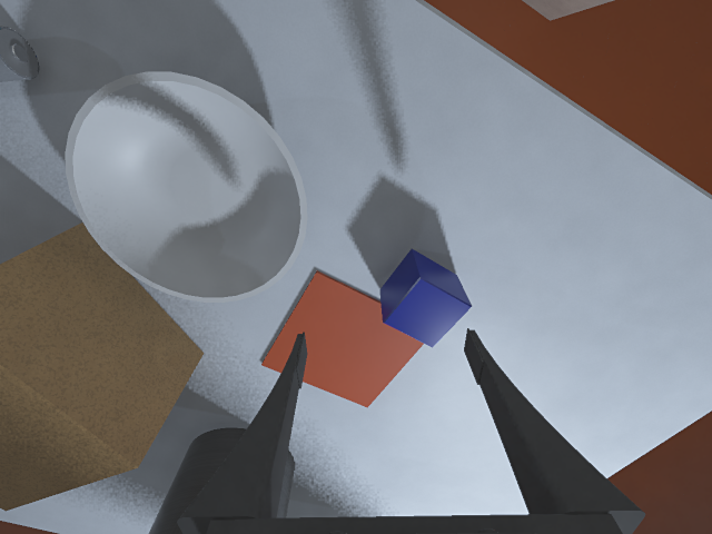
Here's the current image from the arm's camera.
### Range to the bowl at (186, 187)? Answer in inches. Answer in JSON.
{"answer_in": 6.6}

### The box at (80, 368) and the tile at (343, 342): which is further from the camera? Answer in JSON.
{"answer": "tile"}

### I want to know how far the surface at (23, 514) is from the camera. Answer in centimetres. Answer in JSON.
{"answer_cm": 33.3}

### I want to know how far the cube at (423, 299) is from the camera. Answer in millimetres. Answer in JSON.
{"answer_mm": 166}

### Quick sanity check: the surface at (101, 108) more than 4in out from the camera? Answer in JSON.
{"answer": true}

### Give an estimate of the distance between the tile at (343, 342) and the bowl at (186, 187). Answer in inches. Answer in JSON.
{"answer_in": 5.0}

